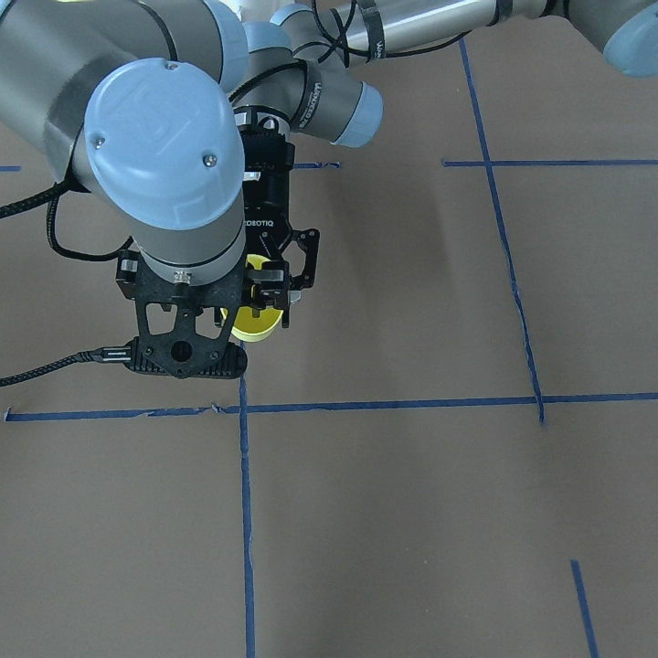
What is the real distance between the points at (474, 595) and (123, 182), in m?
0.666
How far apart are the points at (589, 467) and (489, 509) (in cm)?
14.9
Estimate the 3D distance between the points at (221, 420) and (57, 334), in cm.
26.2
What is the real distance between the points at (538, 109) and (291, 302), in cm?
68.1
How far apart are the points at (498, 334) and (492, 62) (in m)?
0.533
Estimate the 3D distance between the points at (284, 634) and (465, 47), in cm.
99.9
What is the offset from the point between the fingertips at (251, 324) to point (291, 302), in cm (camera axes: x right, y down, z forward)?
4.2, -2.3, -0.4
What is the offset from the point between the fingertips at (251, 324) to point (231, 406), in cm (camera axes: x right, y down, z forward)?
-3.6, 10.5, 16.9
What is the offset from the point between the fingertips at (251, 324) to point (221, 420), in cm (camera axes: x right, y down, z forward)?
-4.8, 12.3, 15.6
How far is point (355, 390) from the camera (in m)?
0.852
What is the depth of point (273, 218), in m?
0.672
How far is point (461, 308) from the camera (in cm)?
91.4
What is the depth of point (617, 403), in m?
0.857
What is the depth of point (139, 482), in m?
0.789
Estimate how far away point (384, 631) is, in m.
0.733
